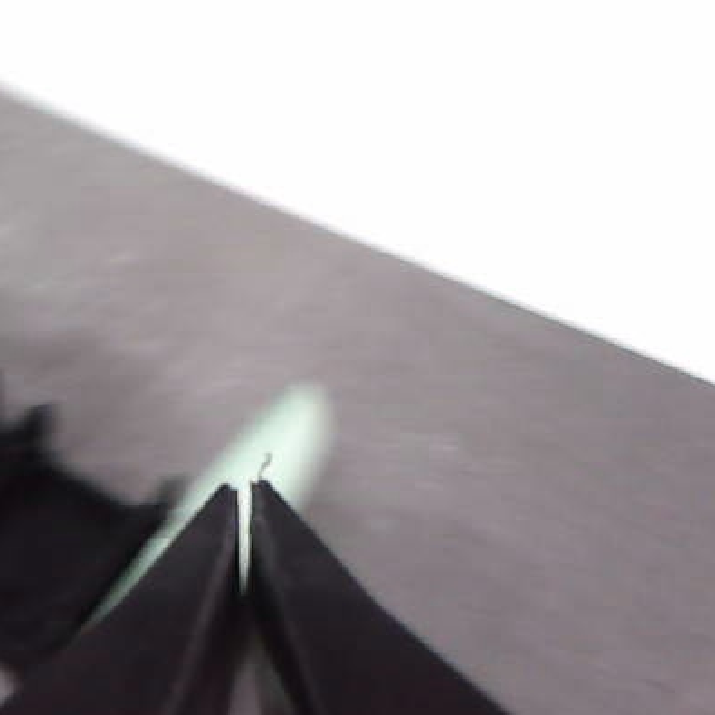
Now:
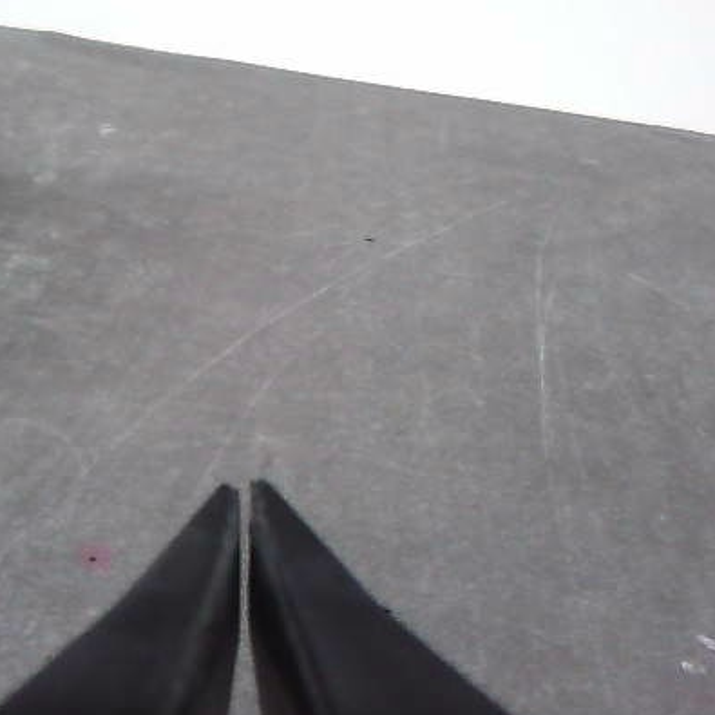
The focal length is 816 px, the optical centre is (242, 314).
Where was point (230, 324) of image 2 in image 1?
out of view
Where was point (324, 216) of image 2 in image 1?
[640, 643]
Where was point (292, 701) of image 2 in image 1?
on the gripper
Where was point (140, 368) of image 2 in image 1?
out of view
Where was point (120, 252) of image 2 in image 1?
hidden
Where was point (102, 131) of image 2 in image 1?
[448, 451]
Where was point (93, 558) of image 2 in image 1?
out of view
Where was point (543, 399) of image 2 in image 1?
out of view
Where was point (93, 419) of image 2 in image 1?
out of view
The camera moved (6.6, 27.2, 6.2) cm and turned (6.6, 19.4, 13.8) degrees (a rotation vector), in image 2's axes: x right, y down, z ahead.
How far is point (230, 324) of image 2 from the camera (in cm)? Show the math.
Match in image 1: out of view, so can't triangulate
Depth by eye ≈ 36.6 cm
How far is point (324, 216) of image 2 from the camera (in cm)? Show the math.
Match in image 1: (640, 643)
Lens distortion: small
With the camera's turn undone = (640, 643) rotated by (-6.6, -19.4, -13.8) degrees = (419, 645)
Parallax in y = 645 - 216 = 429 px
Pixels from centre = 645 - 314 = 331 px
Depth = (focal length · move down - pixels from centre · move ahead) / parallax = (816 · 27.2 - 331 · 6.2) / 429 = (22195.2 - 2052.2) / 429 = 20143 / 429 = 47.0 cm
